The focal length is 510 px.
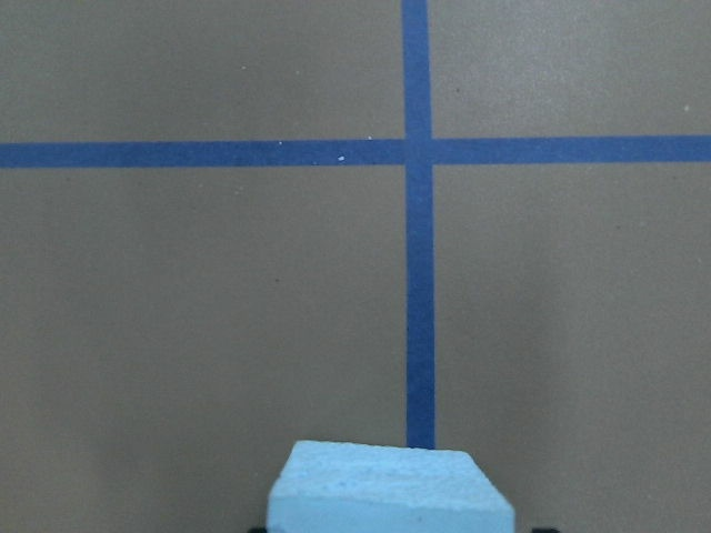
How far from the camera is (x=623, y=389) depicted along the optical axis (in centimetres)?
17.9

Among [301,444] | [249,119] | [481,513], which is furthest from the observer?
[249,119]

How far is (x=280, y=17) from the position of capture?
200 millimetres

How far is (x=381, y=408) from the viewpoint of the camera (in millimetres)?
181

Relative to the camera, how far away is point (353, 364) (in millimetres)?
183

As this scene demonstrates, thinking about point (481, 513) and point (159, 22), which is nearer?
point (481, 513)

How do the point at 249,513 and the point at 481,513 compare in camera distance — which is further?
the point at 249,513

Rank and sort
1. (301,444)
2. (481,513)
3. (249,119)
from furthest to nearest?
(249,119), (301,444), (481,513)

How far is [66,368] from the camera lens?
0.19 m

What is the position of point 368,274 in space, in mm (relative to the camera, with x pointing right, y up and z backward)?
(5, -4, -187)

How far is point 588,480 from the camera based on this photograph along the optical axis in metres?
0.18

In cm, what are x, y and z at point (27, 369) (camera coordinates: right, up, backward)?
(-12.0, -3.8, -18.7)

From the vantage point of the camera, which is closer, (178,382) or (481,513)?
(481,513)

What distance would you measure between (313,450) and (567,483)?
88 mm

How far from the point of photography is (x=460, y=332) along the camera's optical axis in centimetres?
18.3

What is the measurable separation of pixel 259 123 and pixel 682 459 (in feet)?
0.63

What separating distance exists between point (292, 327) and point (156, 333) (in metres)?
0.05

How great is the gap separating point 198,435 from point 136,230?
0.259 ft

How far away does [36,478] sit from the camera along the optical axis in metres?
0.18

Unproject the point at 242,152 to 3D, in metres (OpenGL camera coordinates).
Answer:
(-0.043, 0.042, -0.194)

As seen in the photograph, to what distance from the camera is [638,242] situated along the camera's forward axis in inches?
7.27

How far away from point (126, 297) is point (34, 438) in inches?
2.34

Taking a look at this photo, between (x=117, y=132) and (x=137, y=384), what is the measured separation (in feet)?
0.31
